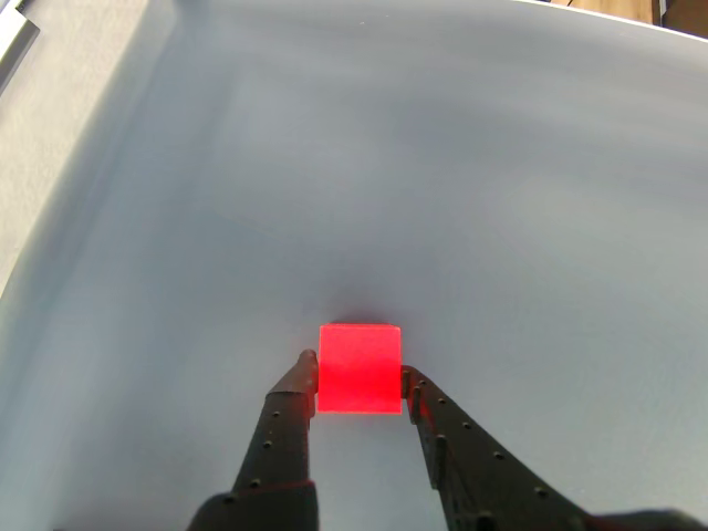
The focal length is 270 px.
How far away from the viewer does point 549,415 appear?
0.152 meters

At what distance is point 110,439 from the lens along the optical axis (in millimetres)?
151

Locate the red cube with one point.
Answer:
(361, 368)

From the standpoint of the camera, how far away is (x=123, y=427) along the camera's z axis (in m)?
0.153

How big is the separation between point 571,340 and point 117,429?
0.265m

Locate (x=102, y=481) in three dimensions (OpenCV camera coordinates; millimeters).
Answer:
(-134, 119, 147)

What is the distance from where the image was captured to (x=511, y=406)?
15.3 centimetres

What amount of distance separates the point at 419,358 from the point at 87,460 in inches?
7.66

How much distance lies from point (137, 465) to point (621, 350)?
0.924 feet

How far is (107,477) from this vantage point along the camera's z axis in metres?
0.148

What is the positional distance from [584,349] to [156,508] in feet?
0.836

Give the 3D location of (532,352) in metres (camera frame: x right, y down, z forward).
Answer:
(0.108, 0.050, 0.157)

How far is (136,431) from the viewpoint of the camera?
0.501ft

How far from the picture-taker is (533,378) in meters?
0.155

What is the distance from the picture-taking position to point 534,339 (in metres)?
0.158
